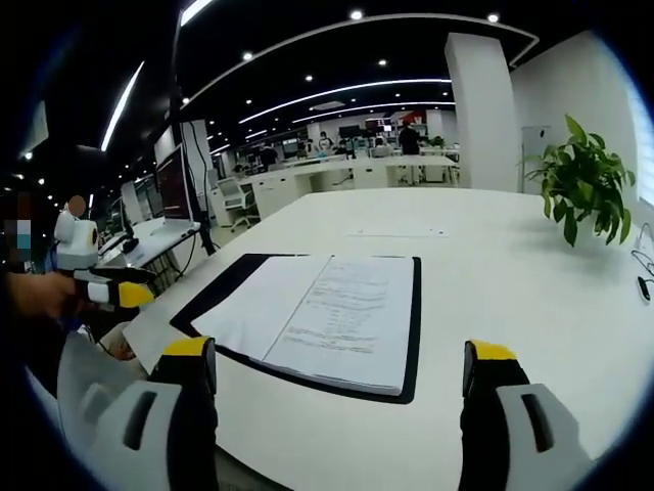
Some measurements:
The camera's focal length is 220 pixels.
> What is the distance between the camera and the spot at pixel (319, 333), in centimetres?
Close to 29.2 centimetres.
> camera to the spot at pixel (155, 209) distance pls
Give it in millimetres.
The camera is 3921 millimetres from the spot at pixel (155, 209).
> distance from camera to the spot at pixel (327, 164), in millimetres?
3045 millimetres, roughly.
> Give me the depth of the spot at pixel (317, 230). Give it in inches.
It's about 26.8 inches away.
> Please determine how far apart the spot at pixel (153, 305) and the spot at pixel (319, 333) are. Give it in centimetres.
approx 49.4 centimetres
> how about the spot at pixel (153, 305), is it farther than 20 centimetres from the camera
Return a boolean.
true
